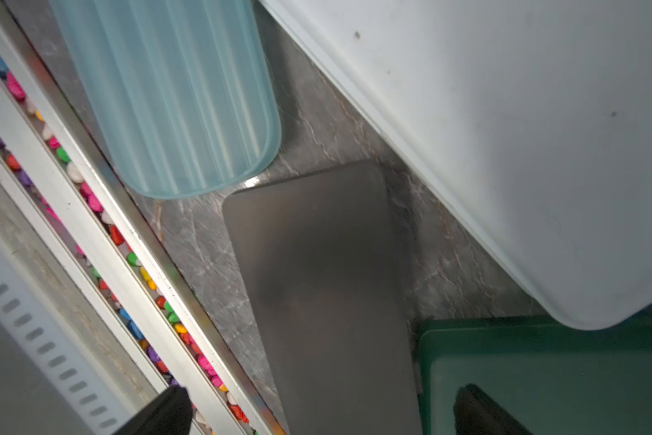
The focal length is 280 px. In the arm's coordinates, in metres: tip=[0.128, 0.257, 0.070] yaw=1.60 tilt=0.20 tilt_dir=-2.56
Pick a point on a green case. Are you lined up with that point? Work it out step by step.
Green case: at (614, 393)
Where the gripper would land: (329, 336)
Error right in the image ≈ 0.120 m
Error up in the image ≈ -0.013 m
Image right, in the arm's axes = (cos(yaw), sin(yaw)) = (cos(1.60), sin(1.60)) = (-0.029, 1.000)
Image up, in the arm's axes = (-sin(yaw), cos(yaw)) = (-1.000, -0.029)
Move = error right × image right + error up × image up = 0.120 × (-0.029, 1.000) + (-0.013) × (-1.000, -0.029) = (0.010, 0.120) m
Target = tip + move = (0.128, 0.257) + (0.010, 0.120) = (0.138, 0.377) m
Distance to move = √(0.010² + 0.120²) = 0.120 m
Lined up (within 0.02 m)? 0.120 ≥ 0.02, so no
